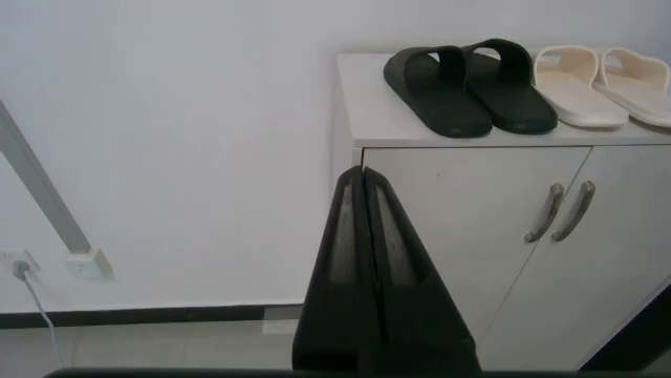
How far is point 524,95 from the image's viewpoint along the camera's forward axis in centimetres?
32.9

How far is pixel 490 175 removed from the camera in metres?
0.315

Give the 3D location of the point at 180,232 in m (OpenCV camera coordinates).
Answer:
(-0.294, 0.078, 0.655)

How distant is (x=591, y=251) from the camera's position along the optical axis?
40.9 cm

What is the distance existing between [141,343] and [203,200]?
437 mm

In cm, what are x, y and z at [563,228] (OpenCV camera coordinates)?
(25.7, 4.0, 37.2)

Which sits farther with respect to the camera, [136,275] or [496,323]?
[136,275]

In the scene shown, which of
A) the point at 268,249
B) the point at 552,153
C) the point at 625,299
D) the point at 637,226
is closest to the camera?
the point at 552,153

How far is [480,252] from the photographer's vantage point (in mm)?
388

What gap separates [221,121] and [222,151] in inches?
2.15

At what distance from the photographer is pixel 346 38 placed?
1.554ft

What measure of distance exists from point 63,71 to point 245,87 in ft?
0.811

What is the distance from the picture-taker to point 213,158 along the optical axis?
56.4cm

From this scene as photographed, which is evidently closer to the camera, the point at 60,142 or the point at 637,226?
the point at 637,226

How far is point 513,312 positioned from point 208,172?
52.6 centimetres

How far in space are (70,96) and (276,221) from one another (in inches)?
14.64

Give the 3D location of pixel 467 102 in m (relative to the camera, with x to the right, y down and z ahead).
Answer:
(0.125, -0.083, 0.314)

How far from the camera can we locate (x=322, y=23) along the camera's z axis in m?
0.460

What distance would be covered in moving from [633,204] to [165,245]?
0.736m

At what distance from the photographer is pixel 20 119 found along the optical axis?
0.500 meters

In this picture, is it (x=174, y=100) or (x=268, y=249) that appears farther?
(x=268, y=249)

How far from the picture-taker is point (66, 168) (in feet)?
1.820

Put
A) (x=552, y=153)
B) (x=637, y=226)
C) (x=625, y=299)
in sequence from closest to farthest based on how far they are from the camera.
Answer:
(x=552, y=153), (x=637, y=226), (x=625, y=299)
